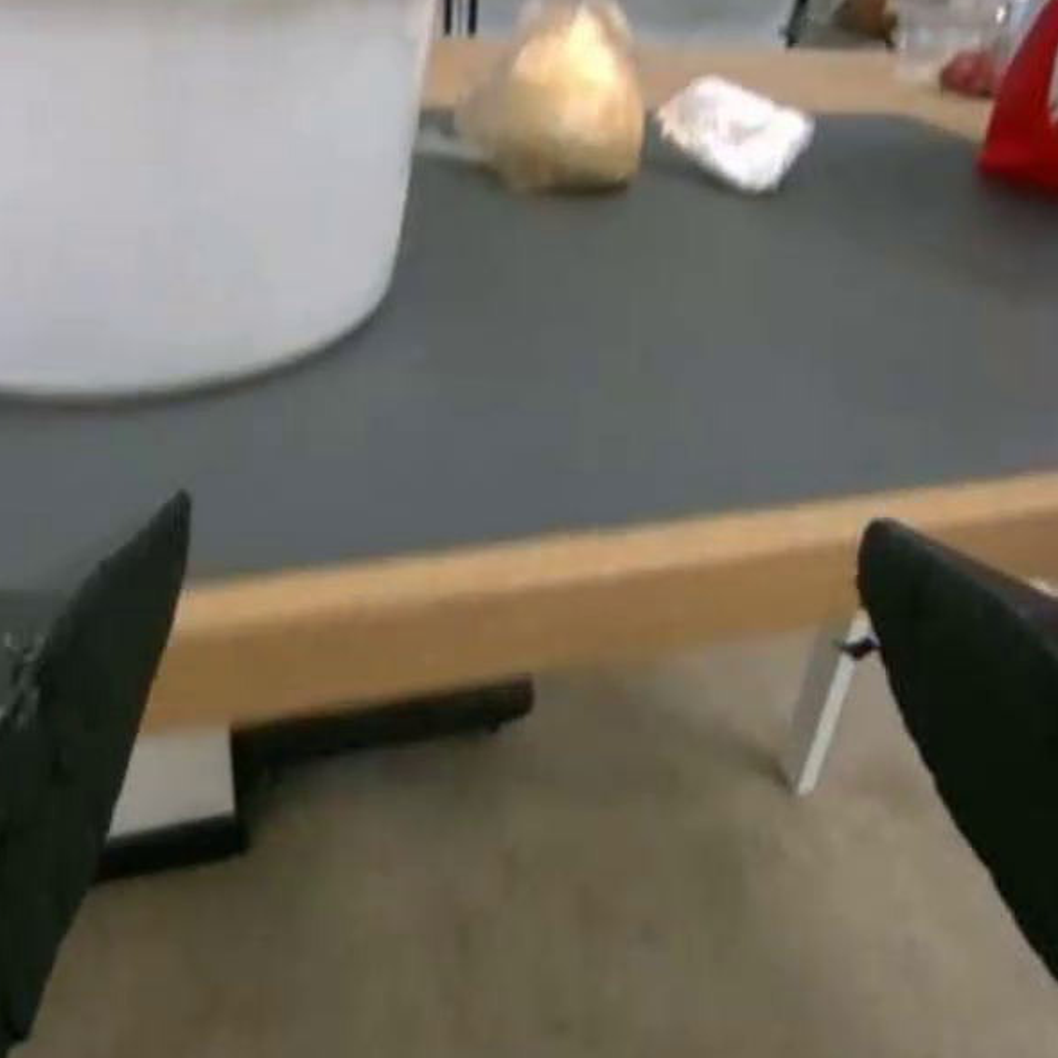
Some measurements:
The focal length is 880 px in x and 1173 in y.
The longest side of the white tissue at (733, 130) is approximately 7.2 cm.
